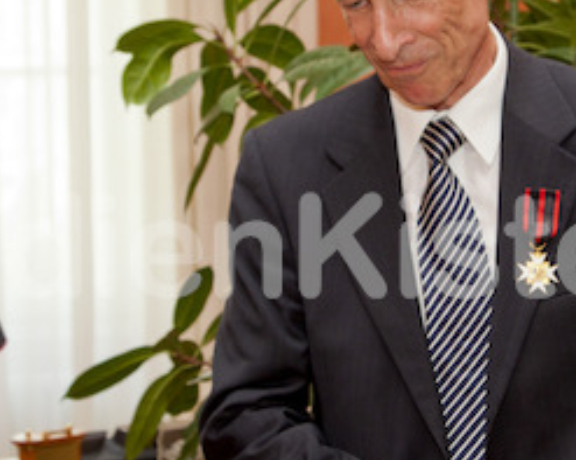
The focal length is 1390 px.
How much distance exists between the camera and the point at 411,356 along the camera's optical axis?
1.48 metres

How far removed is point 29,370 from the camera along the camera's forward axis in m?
5.30

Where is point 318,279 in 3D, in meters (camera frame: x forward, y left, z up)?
(1.53, -0.03, -0.05)

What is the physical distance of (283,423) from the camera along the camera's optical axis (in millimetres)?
1488

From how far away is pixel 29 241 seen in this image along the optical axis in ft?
17.4

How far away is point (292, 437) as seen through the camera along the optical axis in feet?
4.80

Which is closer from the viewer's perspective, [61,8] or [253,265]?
[253,265]

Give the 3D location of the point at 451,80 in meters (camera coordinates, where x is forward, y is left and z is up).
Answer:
(1.55, -0.18, 0.16)

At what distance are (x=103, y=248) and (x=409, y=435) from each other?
4028mm

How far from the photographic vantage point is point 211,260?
5630mm

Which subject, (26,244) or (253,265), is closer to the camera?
(253,265)

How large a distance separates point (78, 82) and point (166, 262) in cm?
78

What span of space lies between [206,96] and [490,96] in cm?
104

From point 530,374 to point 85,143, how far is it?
4.00 metres

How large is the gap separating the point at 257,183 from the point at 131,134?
12.8 feet

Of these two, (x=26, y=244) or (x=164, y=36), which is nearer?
(x=164, y=36)

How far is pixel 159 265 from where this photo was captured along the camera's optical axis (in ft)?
17.9

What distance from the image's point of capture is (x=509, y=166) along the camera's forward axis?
1.53 m

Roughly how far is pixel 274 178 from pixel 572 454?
1.45ft

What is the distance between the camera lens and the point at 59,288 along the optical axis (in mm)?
5335

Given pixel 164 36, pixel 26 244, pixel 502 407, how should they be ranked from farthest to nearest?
pixel 26 244 > pixel 164 36 > pixel 502 407

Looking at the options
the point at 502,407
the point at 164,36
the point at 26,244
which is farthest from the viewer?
the point at 26,244

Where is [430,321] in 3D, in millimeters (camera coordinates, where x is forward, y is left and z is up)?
(1519, -152, -98)
